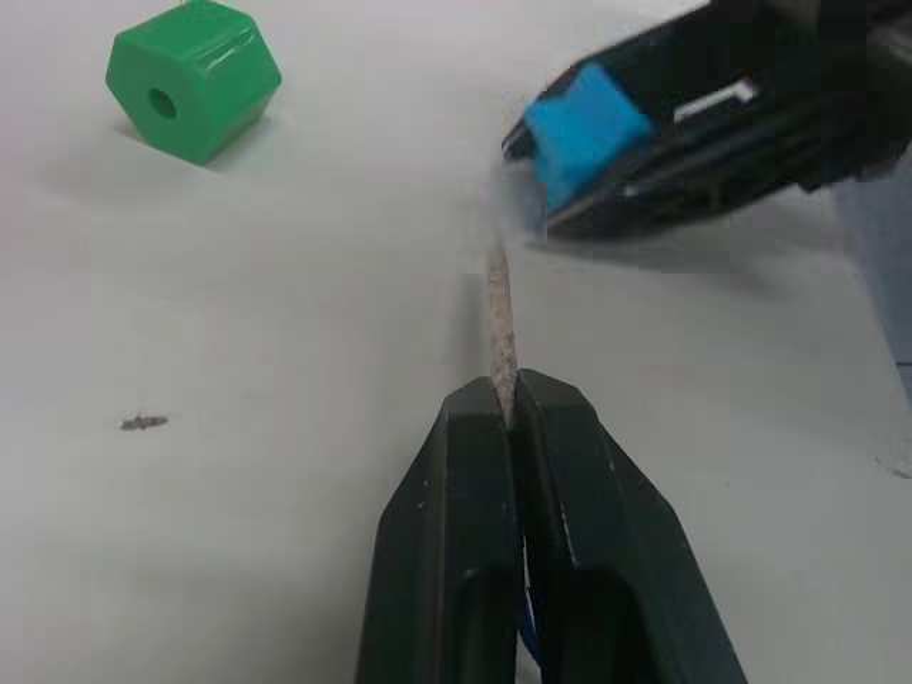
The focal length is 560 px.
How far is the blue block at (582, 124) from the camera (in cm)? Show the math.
Actual size ~ 2.8 cm
Endpoints: (533, 169), (620, 91)
Size in pixels = sqrt((620 - 533)**2 + (169 - 91)**2) = 117 px
Depth = focal length * actual size / size in pixels = 560 * 2.8 / 117 = 13.4 cm
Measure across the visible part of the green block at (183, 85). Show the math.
Actual size ~ 3.9 cm
Endpoints: (131, 120), (260, 34)
Size in pixels = sqrt((260 - 131)**2 + (120 - 34)**2) = 155 px
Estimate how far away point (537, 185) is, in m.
0.172
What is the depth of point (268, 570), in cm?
9.4
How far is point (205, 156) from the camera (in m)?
0.145
